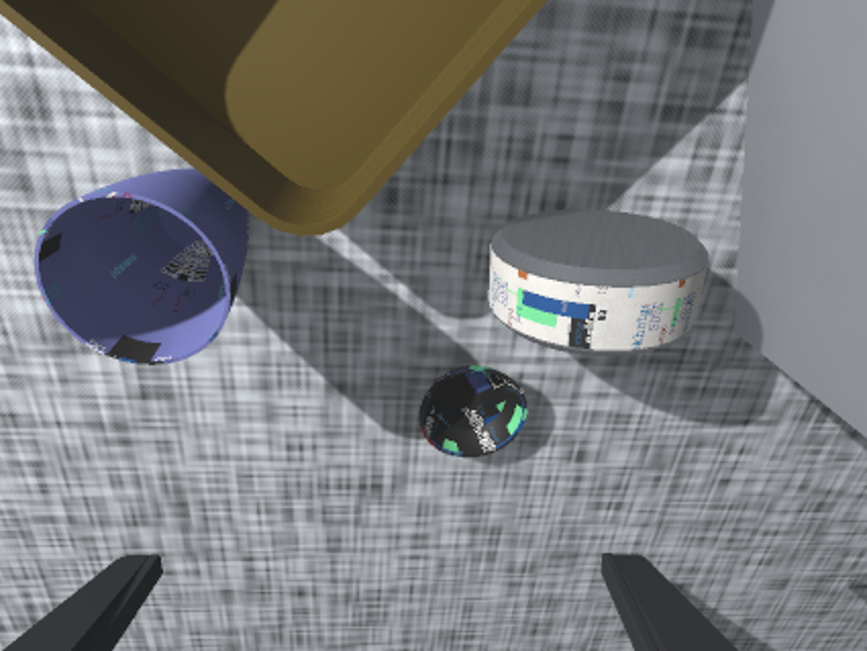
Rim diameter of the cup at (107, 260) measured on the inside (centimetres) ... 5.6
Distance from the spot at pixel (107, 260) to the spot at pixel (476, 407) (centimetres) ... 19.4
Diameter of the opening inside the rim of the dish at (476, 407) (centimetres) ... 5.5
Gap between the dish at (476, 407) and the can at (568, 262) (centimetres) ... 4.2
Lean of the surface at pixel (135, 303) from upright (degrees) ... 6
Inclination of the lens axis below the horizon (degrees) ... 62
